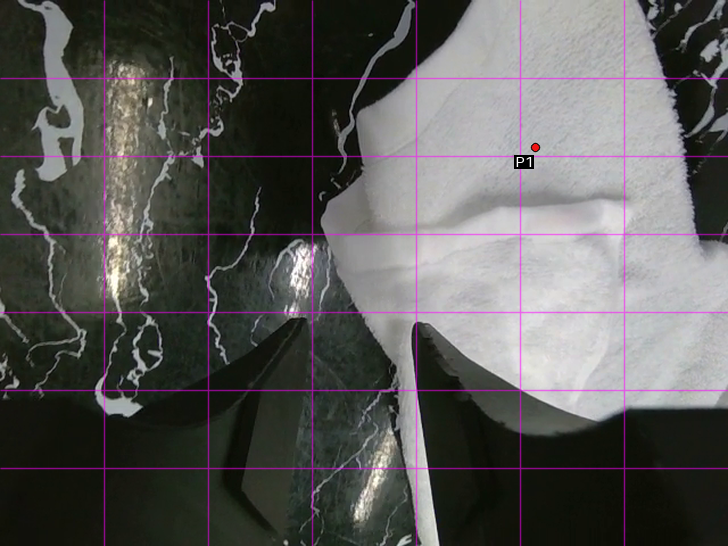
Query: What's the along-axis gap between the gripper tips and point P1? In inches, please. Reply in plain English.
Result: 2.7 in forward.
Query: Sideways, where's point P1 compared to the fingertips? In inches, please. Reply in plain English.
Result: Just about 2.7 in right.
